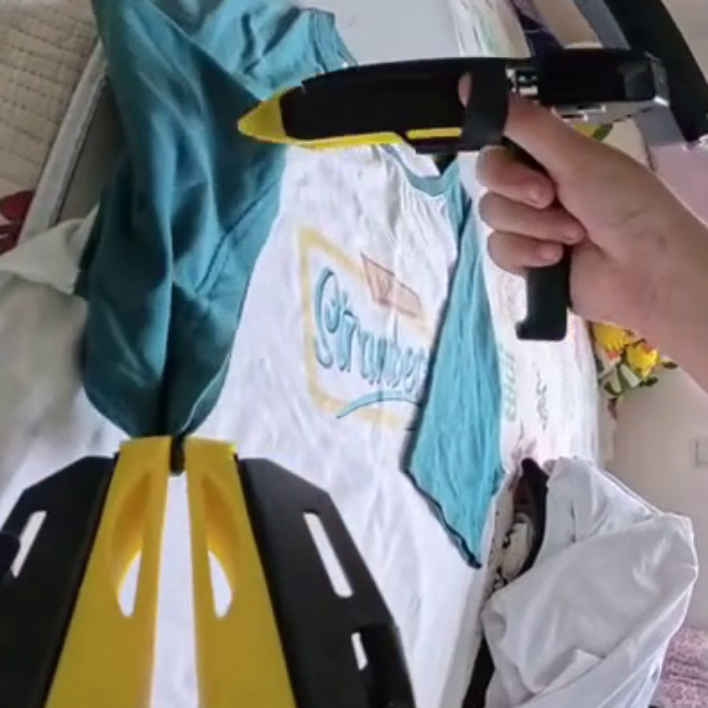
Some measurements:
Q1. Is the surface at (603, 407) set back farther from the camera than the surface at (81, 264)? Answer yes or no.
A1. Yes

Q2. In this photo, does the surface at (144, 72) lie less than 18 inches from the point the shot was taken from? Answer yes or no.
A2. Yes

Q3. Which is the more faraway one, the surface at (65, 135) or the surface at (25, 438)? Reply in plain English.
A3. Checking the surface at (65, 135) against the surface at (25, 438), the farther from the camera turns out to be the surface at (65, 135).

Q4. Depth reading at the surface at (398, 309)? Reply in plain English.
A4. From the lens, the surface at (398, 309) is about 15.9 inches away.

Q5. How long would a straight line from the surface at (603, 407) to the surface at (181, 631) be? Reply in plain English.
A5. Taking depth into account, the surface at (603, 407) and the surface at (181, 631) are 64.9 inches apart.

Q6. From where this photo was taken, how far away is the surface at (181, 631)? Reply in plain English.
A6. Along the camera's viewing axis, the surface at (181, 631) is 7.9 inches out.

